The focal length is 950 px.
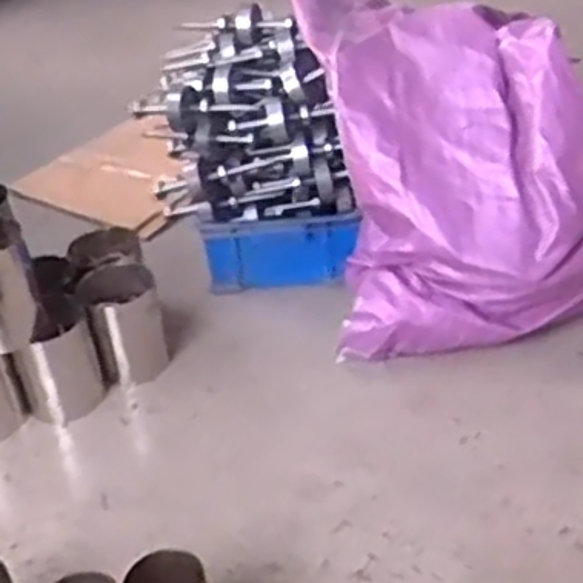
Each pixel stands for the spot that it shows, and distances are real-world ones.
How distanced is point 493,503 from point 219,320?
567mm

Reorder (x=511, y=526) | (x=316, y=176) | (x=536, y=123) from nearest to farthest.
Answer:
(x=511, y=526) < (x=536, y=123) < (x=316, y=176)

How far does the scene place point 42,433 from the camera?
1539 millimetres

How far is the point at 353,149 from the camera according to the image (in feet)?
4.889

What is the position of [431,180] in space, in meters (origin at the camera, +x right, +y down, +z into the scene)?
(0.218, -0.172, 1.464)

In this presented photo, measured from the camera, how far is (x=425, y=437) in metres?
1.392

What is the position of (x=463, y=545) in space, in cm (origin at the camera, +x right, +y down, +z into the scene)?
(22.3, 32.8, 124.2)

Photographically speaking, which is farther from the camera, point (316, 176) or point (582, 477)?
point (316, 176)

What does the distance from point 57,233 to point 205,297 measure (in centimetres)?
36.3

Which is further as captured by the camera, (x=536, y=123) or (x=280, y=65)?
(x=280, y=65)

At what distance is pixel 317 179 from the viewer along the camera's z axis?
1.612 m

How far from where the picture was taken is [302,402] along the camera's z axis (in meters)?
1.510

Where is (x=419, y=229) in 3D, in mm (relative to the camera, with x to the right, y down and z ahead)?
(193, -93, 1432)

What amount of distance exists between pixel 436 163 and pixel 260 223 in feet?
1.172

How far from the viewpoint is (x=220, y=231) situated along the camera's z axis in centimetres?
169.1

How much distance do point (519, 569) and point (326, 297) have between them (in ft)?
2.130

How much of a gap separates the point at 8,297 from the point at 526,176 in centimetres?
79.2

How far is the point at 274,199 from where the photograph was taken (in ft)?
5.490

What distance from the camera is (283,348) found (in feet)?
5.322

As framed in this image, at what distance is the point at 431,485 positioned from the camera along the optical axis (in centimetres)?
132.8

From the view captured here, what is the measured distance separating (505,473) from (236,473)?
37.6 cm

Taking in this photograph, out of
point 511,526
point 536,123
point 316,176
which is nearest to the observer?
point 511,526

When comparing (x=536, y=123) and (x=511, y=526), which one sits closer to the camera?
(x=511, y=526)
